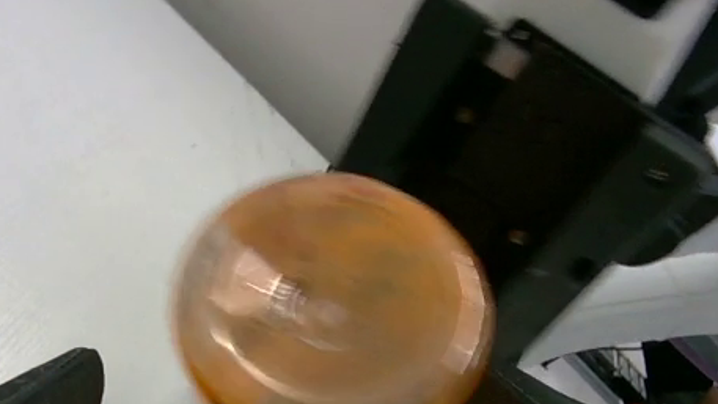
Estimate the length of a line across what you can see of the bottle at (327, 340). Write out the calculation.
Real size ≈ 6.2 cm
Opposite edges: (196, 386), (485, 285)
Size in the image = √((485 − 196)² + (386 − 285)²) = 306 px
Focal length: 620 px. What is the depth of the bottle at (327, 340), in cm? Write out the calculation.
Distance = focal length × real size ÷ size in the image = 620 × 6.2 ÷ 306 = 12.6 cm
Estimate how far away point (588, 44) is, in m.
0.17
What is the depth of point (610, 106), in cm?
17.1
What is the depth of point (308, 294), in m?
0.12
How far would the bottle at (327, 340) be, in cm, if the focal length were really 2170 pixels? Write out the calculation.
Distance = focal length × real size ÷ size in the image = 2170 × 6.2 ÷ 306 = 44.0 cm
